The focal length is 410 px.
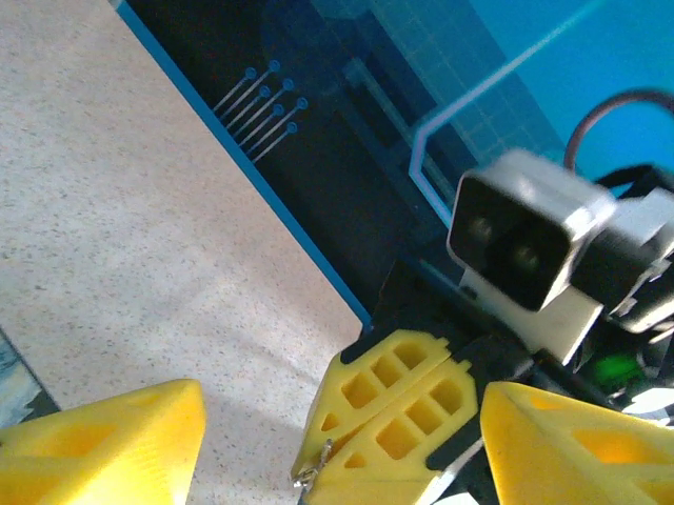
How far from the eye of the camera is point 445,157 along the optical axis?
0.64m

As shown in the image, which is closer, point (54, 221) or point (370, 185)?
point (54, 221)

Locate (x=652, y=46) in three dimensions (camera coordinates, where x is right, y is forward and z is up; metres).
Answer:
(0.407, 0.524, 0.265)

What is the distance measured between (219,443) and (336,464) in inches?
10.90

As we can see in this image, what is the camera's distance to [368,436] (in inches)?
4.95

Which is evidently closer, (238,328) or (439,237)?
(238,328)

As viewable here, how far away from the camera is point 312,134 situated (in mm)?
684

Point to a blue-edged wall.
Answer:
(282, 215)

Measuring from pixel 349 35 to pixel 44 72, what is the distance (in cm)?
40.4

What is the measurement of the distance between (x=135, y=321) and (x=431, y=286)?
28.7 centimetres

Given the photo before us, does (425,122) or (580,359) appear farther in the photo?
(425,122)

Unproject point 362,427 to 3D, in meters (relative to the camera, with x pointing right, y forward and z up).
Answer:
(0.008, 0.128, -0.055)

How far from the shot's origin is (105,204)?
40.1 cm

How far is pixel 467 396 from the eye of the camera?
0.13 m

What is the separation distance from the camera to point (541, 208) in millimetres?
116

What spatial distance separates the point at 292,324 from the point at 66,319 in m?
0.28

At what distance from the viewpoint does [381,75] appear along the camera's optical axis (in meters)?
0.63

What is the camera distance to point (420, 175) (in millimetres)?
659
